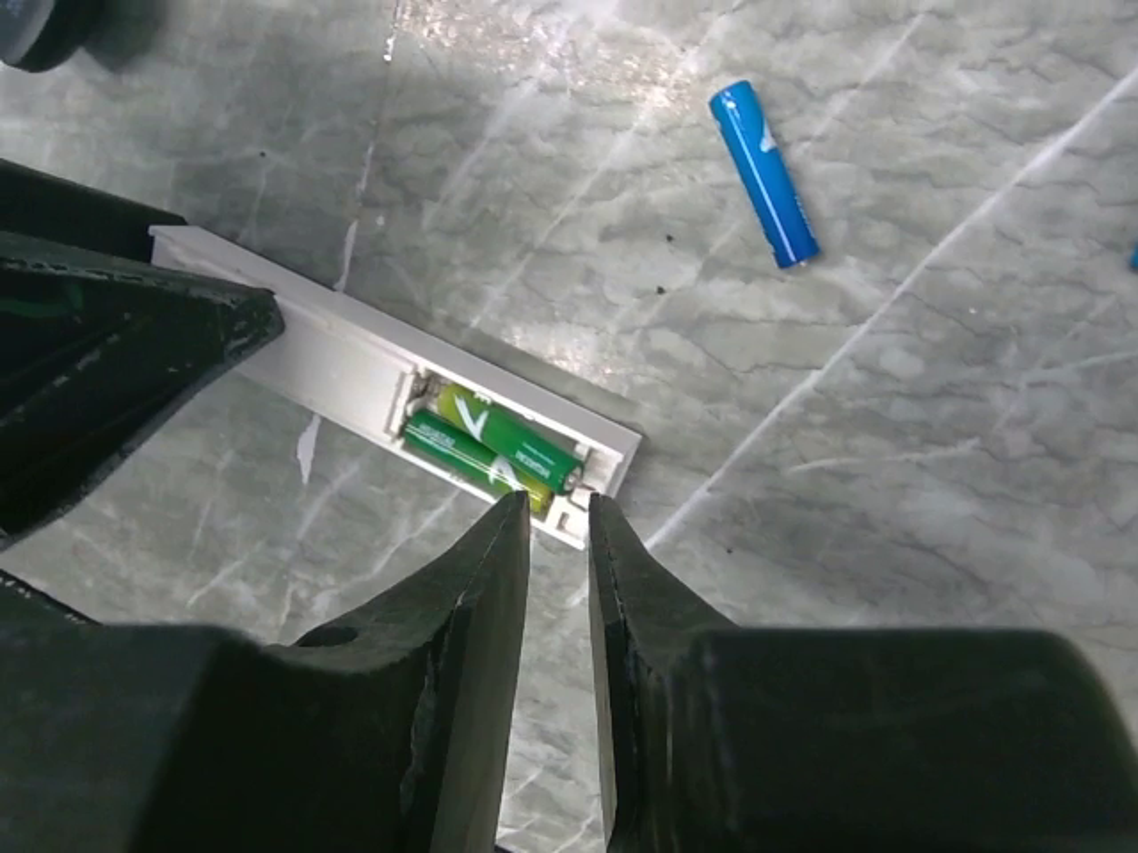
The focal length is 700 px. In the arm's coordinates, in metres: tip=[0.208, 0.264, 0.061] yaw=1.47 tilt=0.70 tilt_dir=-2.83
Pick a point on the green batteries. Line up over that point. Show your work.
Green batteries: pixel (489, 445)
Going straight down, the gripper lands at: (602, 466)
Error right in the picture ≈ -0.027 m
Error up in the picture ≈ 0.006 m
Picture right, in the arm's axes = (cos(yaw), sin(yaw)) = (cos(1.47), sin(1.47)) = (0.101, 0.995)
Picture up, in the arm's axes = (-sin(yaw), cos(yaw)) = (-0.995, 0.101)
Move = error right × picture right + error up × picture up = -0.027 × (0.101, 0.995) + 0.006 × (-0.995, 0.101) = (-0.009, -0.026) m
New position = tip + move = (0.208, 0.264) + (-0.009, -0.026) = (0.199, 0.238) m
Distance to move = √((-0.009)² + (-0.026)²) = 0.028 m
Already lined up (within 0.02 m)? 0.028 ≥ 0.02, so no
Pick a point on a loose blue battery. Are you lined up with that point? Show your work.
Loose blue battery: pixel (763, 148)
Going straight down, the gripper lands at: (602, 466)
Error right in the picture ≈ 0.035 m
Error up in the picture ≈ 0.076 m
Picture right, in the arm's axes = (cos(yaw), sin(yaw)) = (cos(1.47), sin(1.47)) = (0.101, 0.995)
Picture up, in the arm's axes = (-sin(yaw), cos(yaw)) = (-0.995, 0.101)
Move = error right × picture right + error up × picture up = 0.035 × (0.101, 0.995) + 0.076 × (-0.995, 0.101) = (-0.072, 0.043) m
New position = tip + move = (0.208, 0.264) + (-0.072, 0.043) = (0.136, 0.307) m
Distance to move = √((-0.072)² + 0.043²) = 0.084 m
Lined up (within 0.02 m)? 0.084 ≥ 0.02, so no
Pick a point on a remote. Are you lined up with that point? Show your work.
Remote: pixel (338, 338)
Going straight down, the gripper lands at: (602, 466)
Error right in the picture ≈ -0.071 m
Error up in the picture ≈ 0.031 m
Picture right, in the arm's axes = (cos(yaw), sin(yaw)) = (cos(1.47), sin(1.47)) = (0.101, 0.995)
Picture up, in the arm's axes = (-sin(yaw), cos(yaw)) = (-0.995, 0.101)
Move = error right × picture right + error up × picture up = -0.071 × (0.101, 0.995) + 0.031 × (-0.995, 0.101) = (-0.038, -0.068) m
New position = tip + move = (0.208, 0.264) + (-0.038, -0.068) = (0.170, 0.196) m
Distance to move = √((-0.038)² + (-0.068)²) = 0.078 m
Lined up (within 0.02 m)? 0.078 ≥ 0.02, so no
